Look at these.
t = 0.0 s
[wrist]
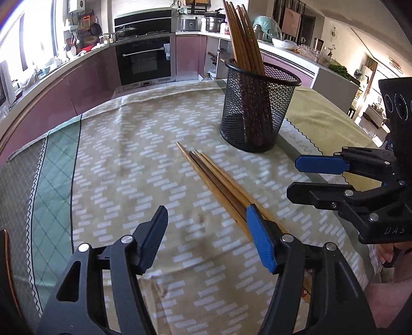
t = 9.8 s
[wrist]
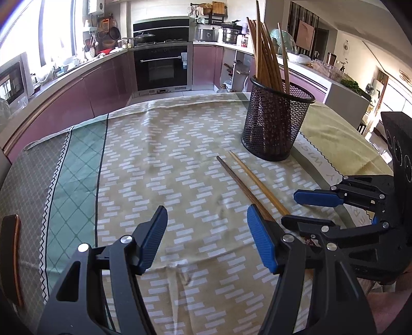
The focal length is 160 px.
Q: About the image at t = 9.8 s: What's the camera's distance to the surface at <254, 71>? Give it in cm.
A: 114.7
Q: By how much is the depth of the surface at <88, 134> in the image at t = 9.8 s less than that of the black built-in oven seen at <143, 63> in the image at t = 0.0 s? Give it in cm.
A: 151.0
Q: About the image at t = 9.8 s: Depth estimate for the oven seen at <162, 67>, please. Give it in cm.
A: 185.6
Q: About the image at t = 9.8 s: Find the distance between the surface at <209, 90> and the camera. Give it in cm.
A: 225.1
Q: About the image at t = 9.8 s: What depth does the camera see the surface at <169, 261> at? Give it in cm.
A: 11.5
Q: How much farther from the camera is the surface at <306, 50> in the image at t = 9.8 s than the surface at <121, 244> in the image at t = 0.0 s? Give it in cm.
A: 227.6
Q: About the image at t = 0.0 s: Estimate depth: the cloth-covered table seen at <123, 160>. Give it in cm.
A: 16.9
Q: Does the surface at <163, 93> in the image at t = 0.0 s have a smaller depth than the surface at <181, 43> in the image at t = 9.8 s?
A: yep
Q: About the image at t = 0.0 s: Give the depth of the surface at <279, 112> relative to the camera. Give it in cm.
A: 15.6
